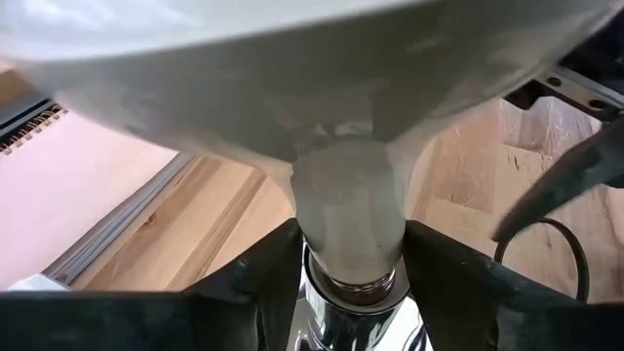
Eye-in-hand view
What is the distance between the camera and point (545, 192)?
1: 13.4cm
2: 7.2cm
1
between point (489, 230) and point (210, 165) which is further from camera
1: point (210, 165)
2: point (489, 230)
1
distance from camera to point (503, 277)?
1: 6.5cm
2: 3.0cm
1
Please report the distance between the lens and point (122, 184).
1: 12.2cm
2: 21.6cm
3: 38.3cm
2
How far away from the viewer does point (270, 324) sit?
1: 52.6cm
2: 6.8cm
3: 13.5cm
4: 26.6cm
2
Is point (182, 198) less than 40cm from the camera?
1: Yes
2: No
1
I need the actual distance from point (182, 198) to point (270, 324), not the on-screen one.
1: 18.3cm
2: 10.6cm
3: 54.6cm
4: 31.7cm
1
